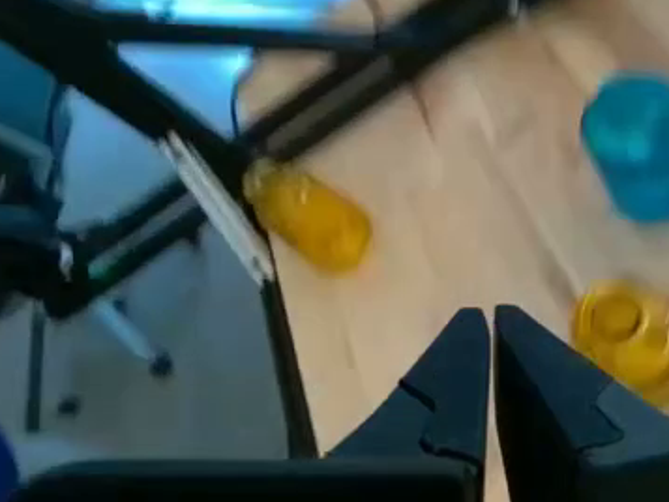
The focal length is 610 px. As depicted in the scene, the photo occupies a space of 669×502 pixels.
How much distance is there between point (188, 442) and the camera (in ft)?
5.71

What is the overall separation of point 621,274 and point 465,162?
168mm

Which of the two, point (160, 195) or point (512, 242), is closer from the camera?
point (512, 242)

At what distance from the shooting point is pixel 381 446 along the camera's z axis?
0.06 metres

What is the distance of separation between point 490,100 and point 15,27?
36.8 cm

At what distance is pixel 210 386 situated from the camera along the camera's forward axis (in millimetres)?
1778

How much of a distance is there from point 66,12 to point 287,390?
1.095 ft

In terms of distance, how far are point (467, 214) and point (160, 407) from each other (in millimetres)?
1579

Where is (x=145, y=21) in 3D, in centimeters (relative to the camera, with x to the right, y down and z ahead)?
(-14.3, -17.7, 48.6)

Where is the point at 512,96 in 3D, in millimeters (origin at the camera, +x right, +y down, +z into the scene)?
(153, -133, 501)

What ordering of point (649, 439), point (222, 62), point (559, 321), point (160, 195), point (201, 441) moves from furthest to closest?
point (201, 441) > point (222, 62) > point (160, 195) > point (559, 321) > point (649, 439)

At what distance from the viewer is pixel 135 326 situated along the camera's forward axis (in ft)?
6.85

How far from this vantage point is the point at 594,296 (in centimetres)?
30.2

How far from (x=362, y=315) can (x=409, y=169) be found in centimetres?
13.7

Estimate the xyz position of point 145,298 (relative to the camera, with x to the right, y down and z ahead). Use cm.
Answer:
(-61.1, 15.5, 212.7)

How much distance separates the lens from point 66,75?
1.662ft

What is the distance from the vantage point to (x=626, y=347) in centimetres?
28.5

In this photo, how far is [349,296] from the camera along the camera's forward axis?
51.9 cm

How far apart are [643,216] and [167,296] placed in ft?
6.03

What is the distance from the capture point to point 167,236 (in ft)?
2.24

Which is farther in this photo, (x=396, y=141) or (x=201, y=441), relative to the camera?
(x=201, y=441)

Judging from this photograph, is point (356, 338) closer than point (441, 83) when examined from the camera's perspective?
Yes

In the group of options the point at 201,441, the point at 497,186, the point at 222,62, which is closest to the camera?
the point at 497,186
